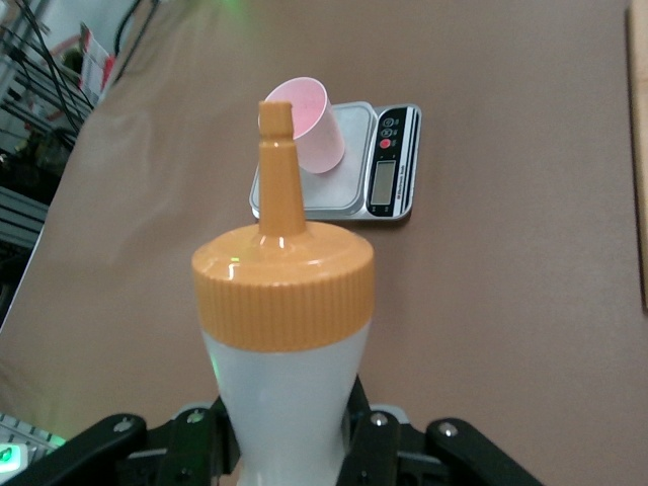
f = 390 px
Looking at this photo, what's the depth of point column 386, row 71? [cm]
about 51.6 cm
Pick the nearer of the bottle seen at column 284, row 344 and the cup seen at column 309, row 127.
the bottle
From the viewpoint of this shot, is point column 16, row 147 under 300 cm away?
yep
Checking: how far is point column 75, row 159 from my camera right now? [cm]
about 74.7 cm
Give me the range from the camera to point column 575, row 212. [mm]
about 368 mm
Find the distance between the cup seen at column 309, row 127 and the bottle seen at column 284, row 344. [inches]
about 13.5 in
